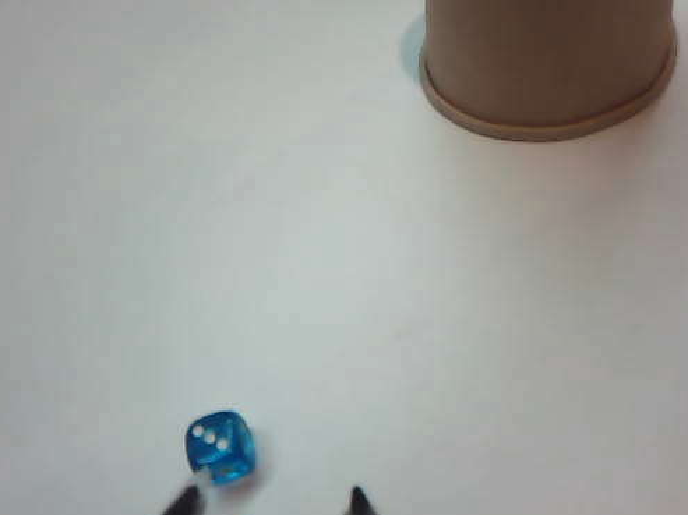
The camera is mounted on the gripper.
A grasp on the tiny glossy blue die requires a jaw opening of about 1.5 cm.
